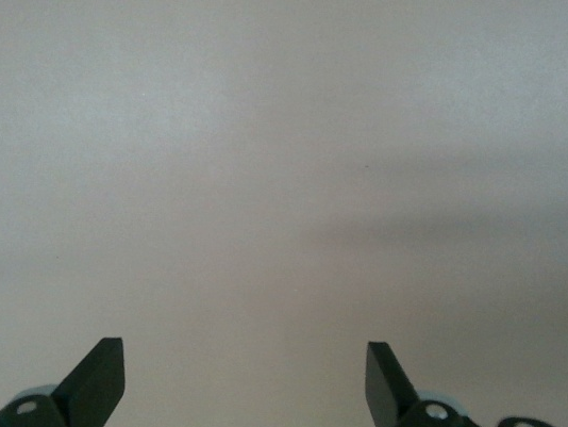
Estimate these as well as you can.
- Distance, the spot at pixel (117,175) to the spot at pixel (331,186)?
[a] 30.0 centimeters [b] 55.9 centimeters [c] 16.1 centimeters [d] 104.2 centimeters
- [a] 30.0 centimeters
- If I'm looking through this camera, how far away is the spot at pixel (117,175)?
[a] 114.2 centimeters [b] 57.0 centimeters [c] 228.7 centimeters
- [b] 57.0 centimeters
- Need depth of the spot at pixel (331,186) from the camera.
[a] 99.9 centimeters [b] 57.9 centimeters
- [b] 57.9 centimeters
